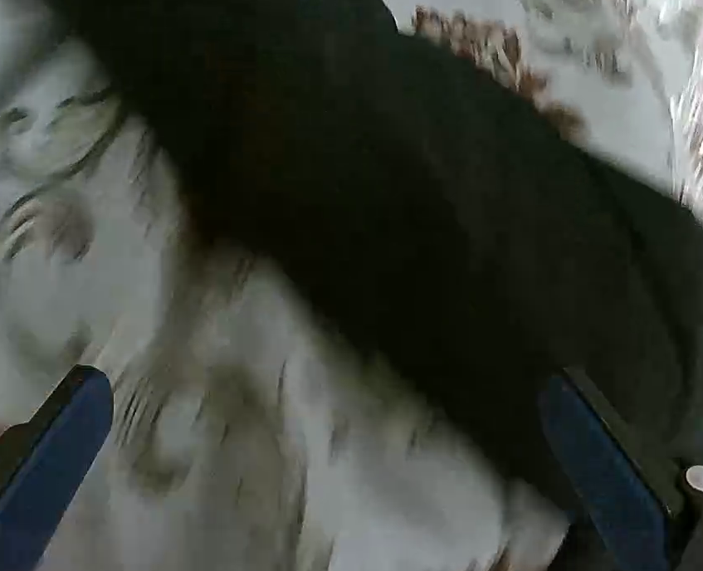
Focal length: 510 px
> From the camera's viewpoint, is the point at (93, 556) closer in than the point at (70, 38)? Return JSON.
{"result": true}
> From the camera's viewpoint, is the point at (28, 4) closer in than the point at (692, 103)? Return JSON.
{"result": true}
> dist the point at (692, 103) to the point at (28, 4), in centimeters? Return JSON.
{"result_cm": 67.7}
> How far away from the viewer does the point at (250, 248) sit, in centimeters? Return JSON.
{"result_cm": 15.3}
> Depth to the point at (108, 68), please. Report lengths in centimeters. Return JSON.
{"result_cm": 14.1}
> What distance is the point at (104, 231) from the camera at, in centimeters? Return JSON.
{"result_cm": 13.4}
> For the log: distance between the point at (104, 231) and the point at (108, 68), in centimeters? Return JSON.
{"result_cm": 5.5}
